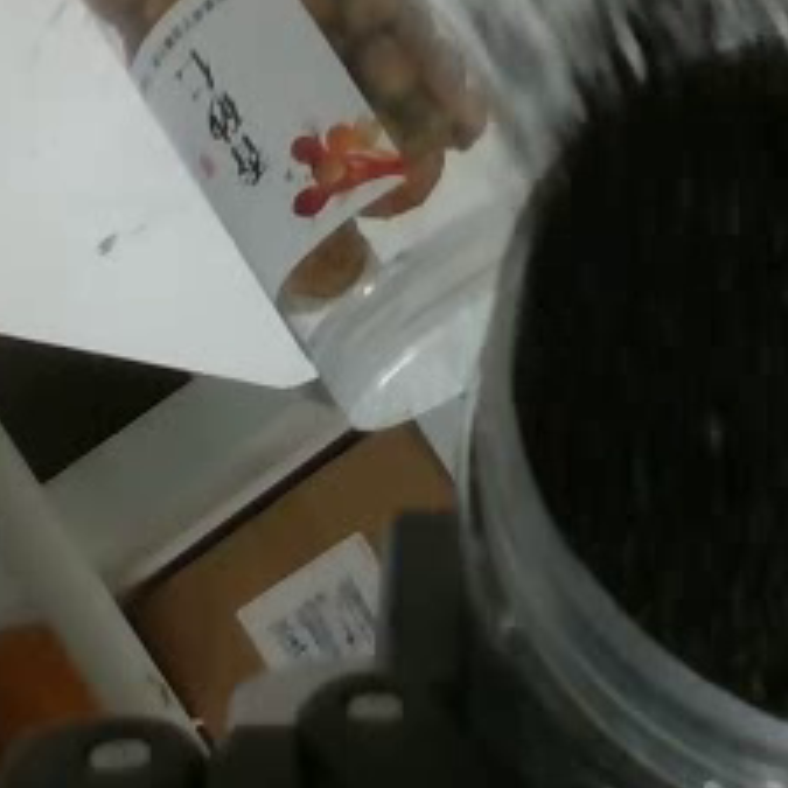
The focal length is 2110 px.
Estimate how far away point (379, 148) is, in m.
0.412
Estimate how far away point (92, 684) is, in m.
1.201
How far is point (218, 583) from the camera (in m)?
1.387
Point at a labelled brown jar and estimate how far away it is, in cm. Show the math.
Position in the image: (323, 110)
Edges: (198, 182), (447, 32)
Span in the image = √((447 − 198)² + (182 − 32)²) = 291 px
Actual span ≈ 6.0 cm
Depth = focal length × actual span ÷ span in the image = 2110 × 6.0 ÷ 291 = 43.5 cm
